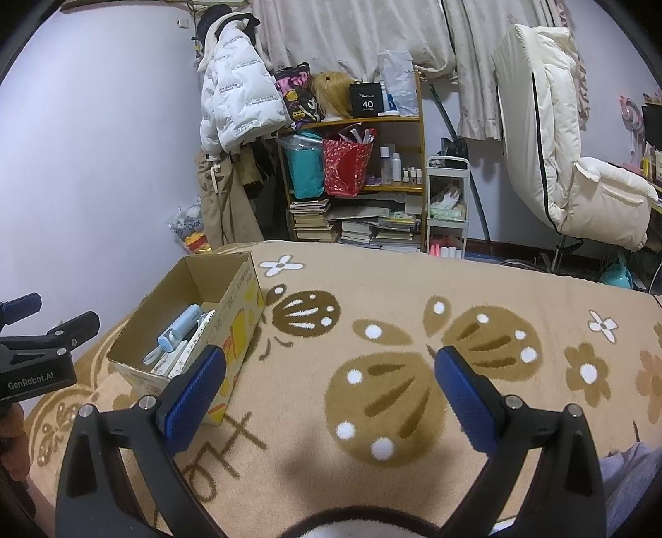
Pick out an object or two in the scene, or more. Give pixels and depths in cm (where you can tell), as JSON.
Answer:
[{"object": "cream recliner", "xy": [579, 166]}, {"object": "box", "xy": [240, 306], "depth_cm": 35.1}, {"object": "bare blanket", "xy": [455, 290], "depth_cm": 43.0}]

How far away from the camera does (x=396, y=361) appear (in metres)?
0.325

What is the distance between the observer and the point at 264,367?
34.0cm

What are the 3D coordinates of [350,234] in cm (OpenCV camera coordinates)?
(10.6, -20.7, 128.8)

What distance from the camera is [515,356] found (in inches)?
10.98

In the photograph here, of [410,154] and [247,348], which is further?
[410,154]

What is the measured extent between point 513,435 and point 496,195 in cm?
145.4

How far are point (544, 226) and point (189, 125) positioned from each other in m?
2.181

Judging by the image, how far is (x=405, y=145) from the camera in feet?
3.736

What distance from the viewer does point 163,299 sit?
35.2 cm

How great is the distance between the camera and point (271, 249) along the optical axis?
26.09 inches

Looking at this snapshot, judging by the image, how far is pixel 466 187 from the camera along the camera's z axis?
1.161m

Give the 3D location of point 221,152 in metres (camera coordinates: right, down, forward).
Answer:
(-0.528, -0.600, 1.064)

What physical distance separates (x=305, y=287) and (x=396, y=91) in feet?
3.124

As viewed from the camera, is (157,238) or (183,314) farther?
(157,238)

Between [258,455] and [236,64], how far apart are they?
123.0 cm

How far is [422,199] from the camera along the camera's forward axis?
3.491 ft
